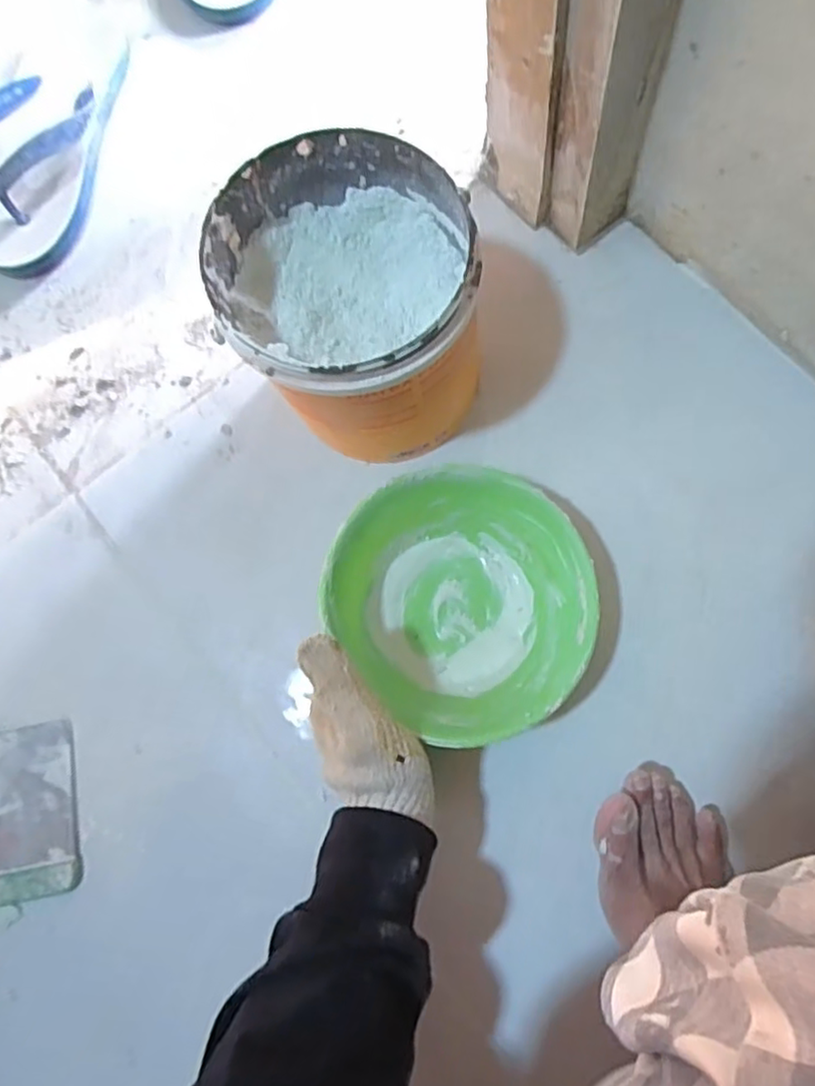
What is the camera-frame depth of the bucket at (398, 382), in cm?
43.7
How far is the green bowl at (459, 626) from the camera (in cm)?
42.9
